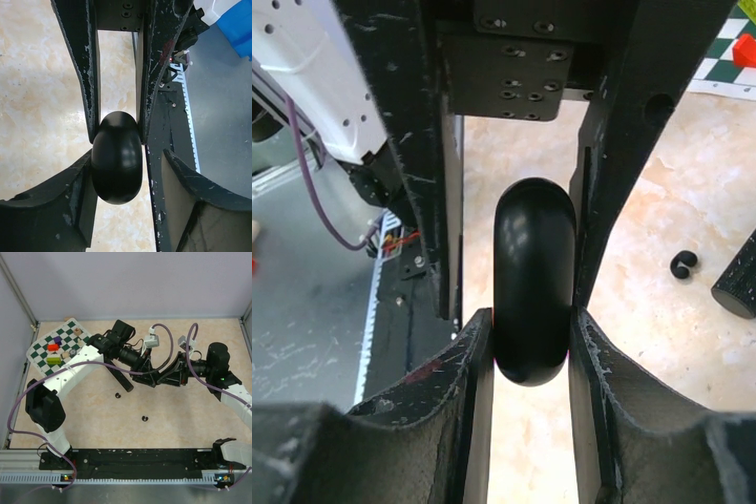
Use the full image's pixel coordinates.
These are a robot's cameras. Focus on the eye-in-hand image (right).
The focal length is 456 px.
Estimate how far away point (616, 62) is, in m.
0.112
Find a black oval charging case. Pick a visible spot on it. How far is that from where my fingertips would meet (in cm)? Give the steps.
Where the fingertips would meet: pixel (534, 318), depth ≈ 14.9 cm
Black oval charging case: pixel (534, 262), depth ≈ 12.4 cm
Forward = object depth − fingertip depth = 12.4 − 14.9 = -2.5 cm
Right of the fingertips ≈ 0.0 cm
Down from the fingertips ≈ -1.8 cm
Distance = √(forward² + right² + down²) = √((-2.5)² + 0.0² + (-1.8)²) = 3.1 cm
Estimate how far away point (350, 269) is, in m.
0.618
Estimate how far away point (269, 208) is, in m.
0.829
